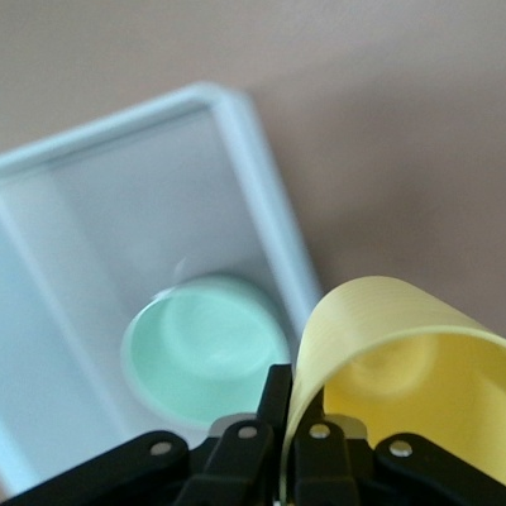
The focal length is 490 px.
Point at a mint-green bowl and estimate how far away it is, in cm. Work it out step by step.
Location: (199, 348)
Opposite edges: (128, 382), (278, 323)
Apparent size = sqrt((278 - 128)^2 + (382 - 323)^2) = 161 px
Actual size: about 12.1 cm
Depth = focal length * actual size / apparent size = 490 * 12.1 / 161 = 36.8 cm
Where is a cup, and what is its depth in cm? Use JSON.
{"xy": [448, 386], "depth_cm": 19.7}
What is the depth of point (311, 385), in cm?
13.2
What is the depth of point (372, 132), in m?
0.353
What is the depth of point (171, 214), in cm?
37.5
